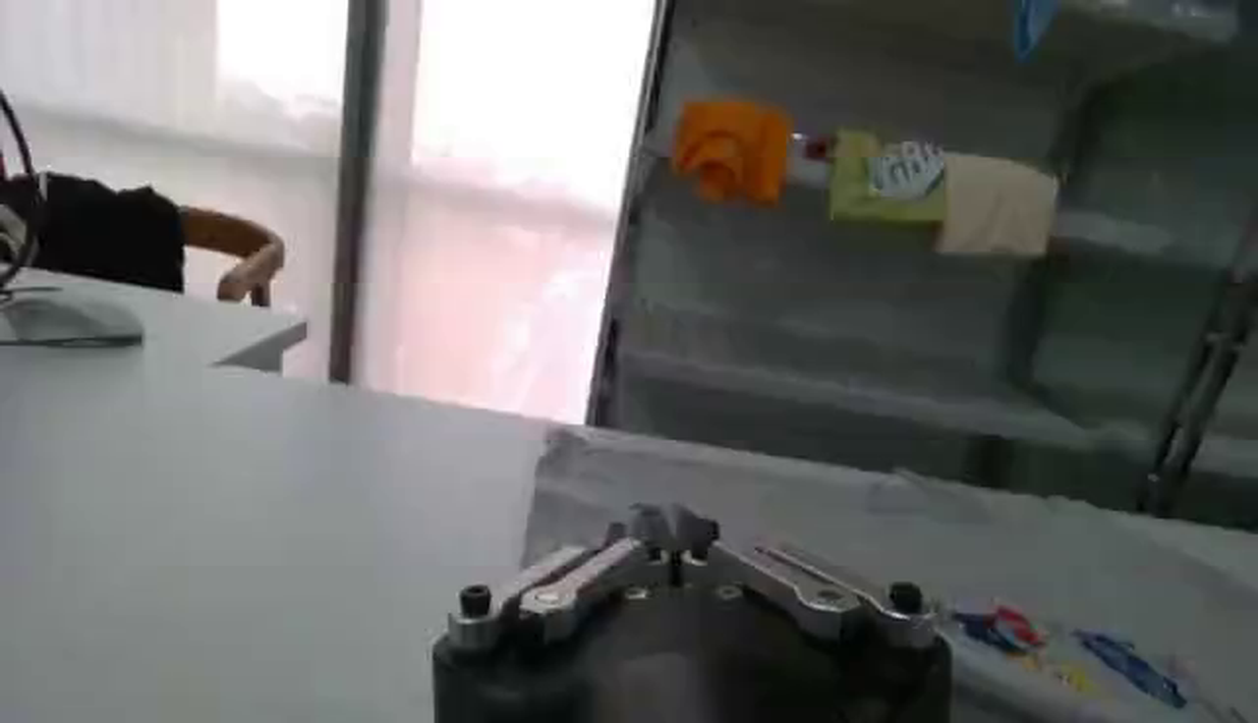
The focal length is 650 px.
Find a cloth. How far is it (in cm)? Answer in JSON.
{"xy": [732, 144], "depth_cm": 102.0}
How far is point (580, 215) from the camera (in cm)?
162.2
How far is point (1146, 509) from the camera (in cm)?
110.0
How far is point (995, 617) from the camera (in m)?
0.411
